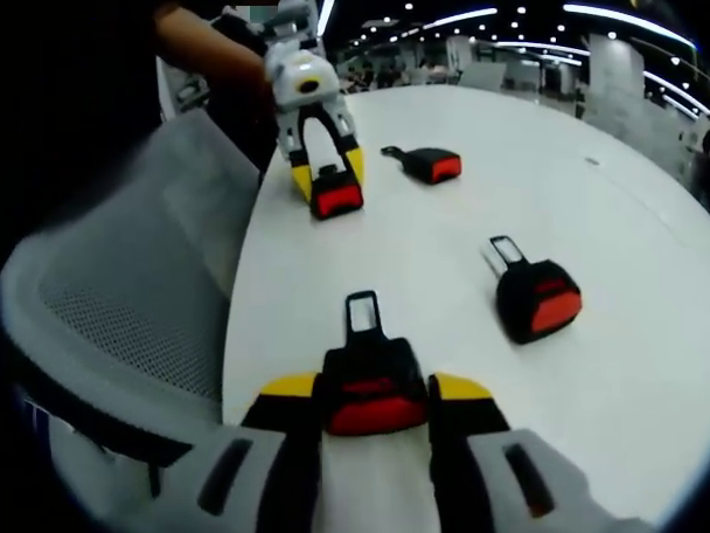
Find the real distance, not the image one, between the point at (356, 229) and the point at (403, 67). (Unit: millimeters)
6216 millimeters

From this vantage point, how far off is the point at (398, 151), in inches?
13.8 inches

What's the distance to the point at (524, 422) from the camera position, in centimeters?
8.9 centimeters

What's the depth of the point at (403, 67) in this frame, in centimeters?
428.1 centimeters

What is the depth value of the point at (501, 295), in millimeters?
136 millimeters

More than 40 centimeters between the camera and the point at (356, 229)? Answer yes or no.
No

